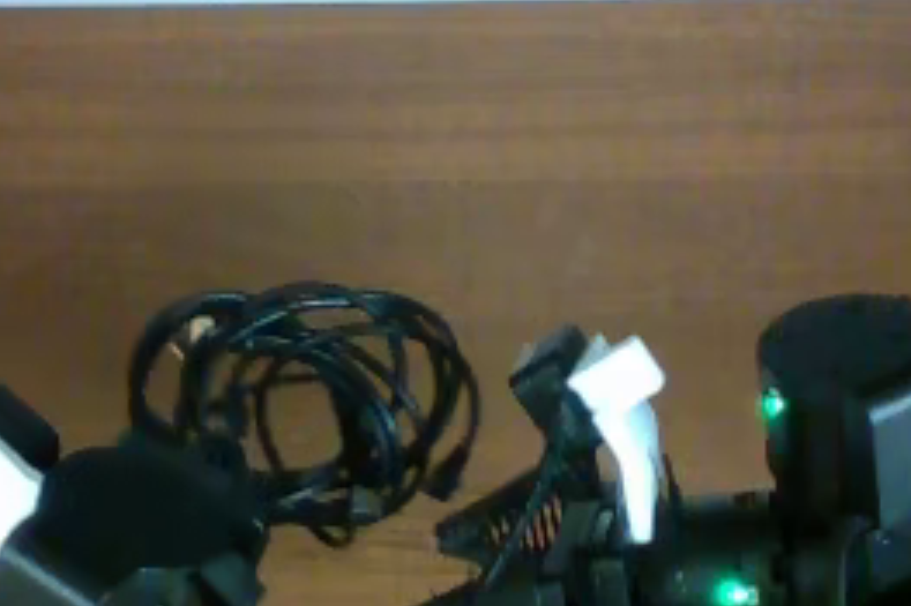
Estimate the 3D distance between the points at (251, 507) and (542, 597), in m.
0.11
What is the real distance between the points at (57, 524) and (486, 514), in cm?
27.2
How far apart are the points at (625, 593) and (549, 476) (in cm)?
11.0
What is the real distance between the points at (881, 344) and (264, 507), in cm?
21.9
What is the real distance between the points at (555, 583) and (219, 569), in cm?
12.3
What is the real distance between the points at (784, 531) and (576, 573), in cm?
8.1
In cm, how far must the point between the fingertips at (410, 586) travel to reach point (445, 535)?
4.8
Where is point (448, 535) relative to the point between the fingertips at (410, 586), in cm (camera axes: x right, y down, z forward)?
1.8, -2.0, 3.9
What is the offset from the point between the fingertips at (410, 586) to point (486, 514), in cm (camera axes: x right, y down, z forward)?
3.4, -3.0, 3.1
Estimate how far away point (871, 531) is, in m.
0.53
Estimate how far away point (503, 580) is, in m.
0.57
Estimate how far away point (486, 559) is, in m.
0.69
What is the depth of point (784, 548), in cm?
58.2
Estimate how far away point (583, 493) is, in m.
0.67
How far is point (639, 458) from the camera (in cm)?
64.7
